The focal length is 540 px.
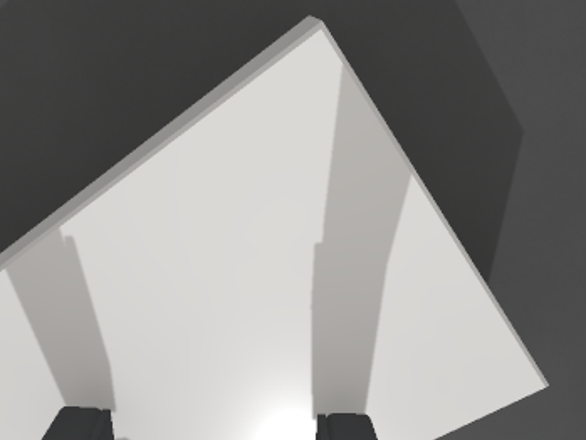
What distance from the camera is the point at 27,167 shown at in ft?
0.411

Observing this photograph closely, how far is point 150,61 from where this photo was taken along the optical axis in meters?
0.118

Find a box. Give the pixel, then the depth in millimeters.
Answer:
(200, 323), 100 millimeters

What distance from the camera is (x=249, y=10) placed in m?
0.115

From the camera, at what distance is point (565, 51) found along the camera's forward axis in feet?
0.396

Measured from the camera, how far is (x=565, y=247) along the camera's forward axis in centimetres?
13.8

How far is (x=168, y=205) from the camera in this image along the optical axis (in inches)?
3.60

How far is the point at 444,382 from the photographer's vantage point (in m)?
0.107

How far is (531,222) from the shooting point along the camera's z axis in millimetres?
135
